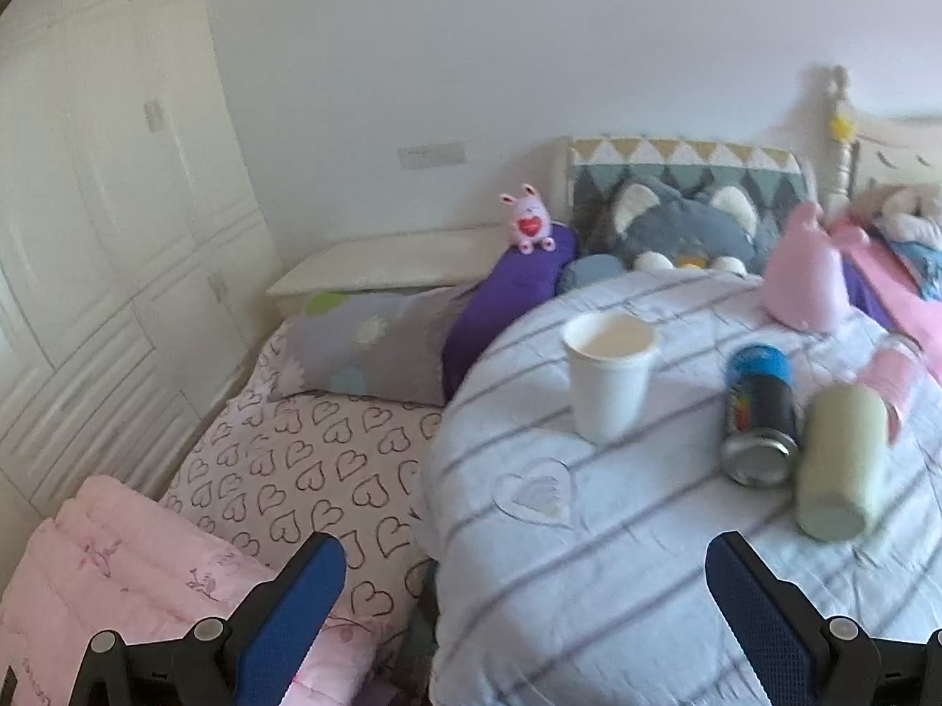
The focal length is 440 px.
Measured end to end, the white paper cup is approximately 10.1 cm.
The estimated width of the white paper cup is 6.0 cm.
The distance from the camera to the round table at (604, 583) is 27.0 cm.
